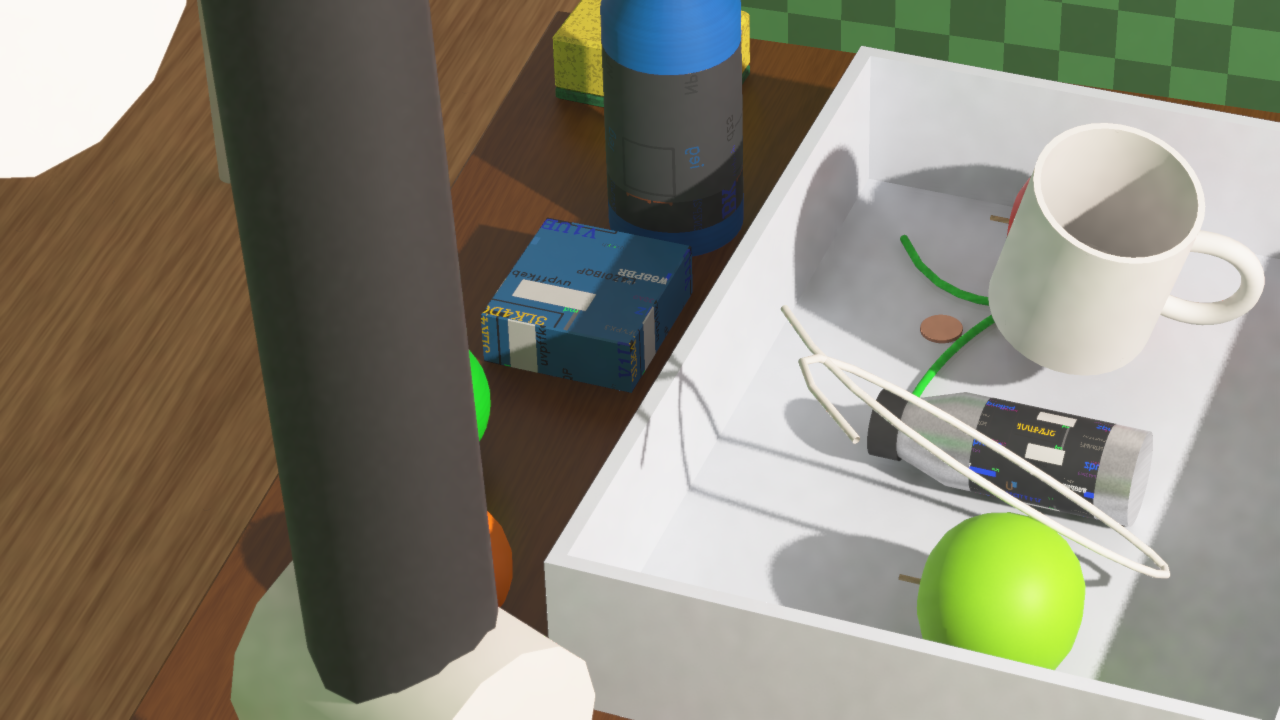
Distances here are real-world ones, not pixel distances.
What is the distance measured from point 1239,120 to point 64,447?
63.27 inches

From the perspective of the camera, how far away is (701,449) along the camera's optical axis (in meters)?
1.522

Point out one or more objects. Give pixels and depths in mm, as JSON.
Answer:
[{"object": "coin", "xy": [941, 329], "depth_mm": 1598}, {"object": "bottle", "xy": [1034, 437], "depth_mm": 1474}]

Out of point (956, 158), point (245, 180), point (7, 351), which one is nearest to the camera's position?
point (245, 180)

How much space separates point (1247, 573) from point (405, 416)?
19.27 inches

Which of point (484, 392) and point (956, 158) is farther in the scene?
point (956, 158)

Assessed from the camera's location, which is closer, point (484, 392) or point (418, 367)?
point (418, 367)

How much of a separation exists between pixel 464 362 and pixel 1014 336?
0.444 meters

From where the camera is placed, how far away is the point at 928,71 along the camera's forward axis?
1648mm

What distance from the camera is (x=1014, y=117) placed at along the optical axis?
5.398 ft

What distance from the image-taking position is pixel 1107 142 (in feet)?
4.894

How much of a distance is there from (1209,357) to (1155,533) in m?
0.128

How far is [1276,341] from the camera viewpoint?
1587mm

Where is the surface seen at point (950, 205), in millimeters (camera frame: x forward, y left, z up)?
(1679, -152, 75)

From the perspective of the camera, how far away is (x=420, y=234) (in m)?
1.074

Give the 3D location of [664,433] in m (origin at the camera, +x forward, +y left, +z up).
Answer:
(1.464, -0.010, -0.031)

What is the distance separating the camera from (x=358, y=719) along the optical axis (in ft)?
3.915

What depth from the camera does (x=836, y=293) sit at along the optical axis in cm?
162.6
